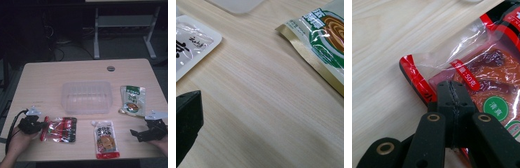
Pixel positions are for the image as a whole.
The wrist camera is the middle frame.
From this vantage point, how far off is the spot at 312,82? Roughly 14.4 cm.
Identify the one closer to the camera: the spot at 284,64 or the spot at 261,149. The spot at 261,149.
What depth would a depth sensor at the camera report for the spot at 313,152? Roughly 11.4 cm.
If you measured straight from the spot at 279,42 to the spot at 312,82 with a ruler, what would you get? Roughly 6.0 cm.
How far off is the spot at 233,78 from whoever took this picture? Roughly 15.0 cm.
